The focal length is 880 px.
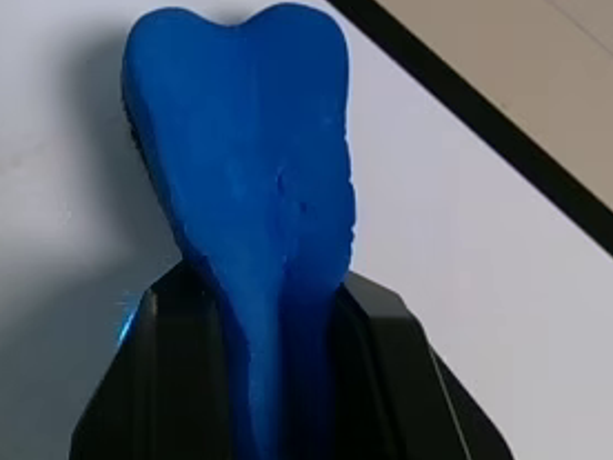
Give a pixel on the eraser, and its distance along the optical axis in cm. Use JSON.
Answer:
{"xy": [245, 207], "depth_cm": 12.4}

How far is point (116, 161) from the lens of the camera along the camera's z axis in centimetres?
18.5

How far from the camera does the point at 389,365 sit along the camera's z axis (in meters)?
0.10

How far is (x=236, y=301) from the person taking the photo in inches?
4.60

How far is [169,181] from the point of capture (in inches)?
4.88

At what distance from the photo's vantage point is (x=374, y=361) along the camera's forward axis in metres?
0.10
